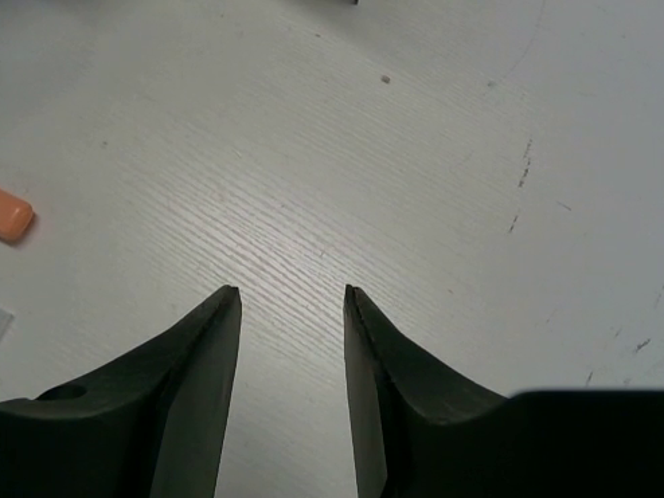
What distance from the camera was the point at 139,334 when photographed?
29.6 cm

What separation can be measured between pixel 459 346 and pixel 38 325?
0.797 feet

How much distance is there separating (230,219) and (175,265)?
0.043 meters

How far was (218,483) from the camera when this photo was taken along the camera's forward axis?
0.282 meters

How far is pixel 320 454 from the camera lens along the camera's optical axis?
291mm

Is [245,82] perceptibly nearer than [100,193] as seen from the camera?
No

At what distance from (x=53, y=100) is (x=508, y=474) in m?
0.361

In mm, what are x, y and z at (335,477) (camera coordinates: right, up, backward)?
(2, -125, -289)

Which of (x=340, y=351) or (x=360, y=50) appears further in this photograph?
(x=360, y=50)

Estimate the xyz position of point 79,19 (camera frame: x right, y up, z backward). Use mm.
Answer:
(-168, 154, -341)

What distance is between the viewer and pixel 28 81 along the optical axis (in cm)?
32.6

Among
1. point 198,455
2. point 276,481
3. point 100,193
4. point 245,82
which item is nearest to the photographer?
point 198,455

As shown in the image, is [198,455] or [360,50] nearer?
[198,455]

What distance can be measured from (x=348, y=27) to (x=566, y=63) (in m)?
0.157

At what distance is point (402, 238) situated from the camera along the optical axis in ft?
1.077

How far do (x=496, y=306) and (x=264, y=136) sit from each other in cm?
17.9

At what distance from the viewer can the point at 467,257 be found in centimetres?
33.0

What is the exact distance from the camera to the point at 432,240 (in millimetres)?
330

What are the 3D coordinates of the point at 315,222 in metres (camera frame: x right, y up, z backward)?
(-0.011, 0.017, -0.324)

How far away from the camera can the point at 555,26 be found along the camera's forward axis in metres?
0.382

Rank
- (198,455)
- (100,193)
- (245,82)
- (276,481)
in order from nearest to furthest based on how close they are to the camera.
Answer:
(198,455) < (276,481) < (100,193) < (245,82)

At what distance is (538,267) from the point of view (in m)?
0.334

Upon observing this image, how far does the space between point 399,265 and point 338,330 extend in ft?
0.182
